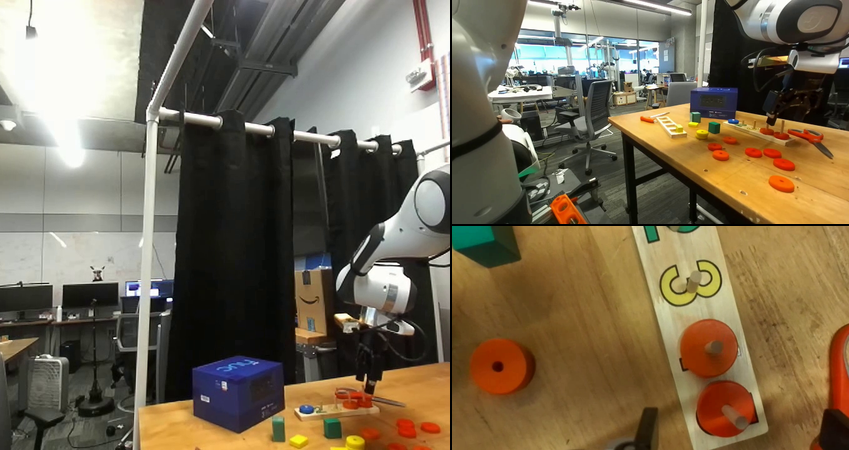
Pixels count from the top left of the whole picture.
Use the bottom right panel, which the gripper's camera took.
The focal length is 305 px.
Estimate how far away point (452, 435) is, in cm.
20.4
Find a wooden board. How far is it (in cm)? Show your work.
Pixel: (702, 301)
Edge pixels: (662, 340), (740, 319)
Span in pixels = √((740 − 662)² + (340 − 319)²) = 81 px
Real span ≈ 5.5 cm
Depth = focal length × real span ÷ span in pixels = 305 × 5.5 ÷ 81 = 20.7 cm
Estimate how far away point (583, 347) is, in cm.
20.6
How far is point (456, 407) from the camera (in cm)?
20.3
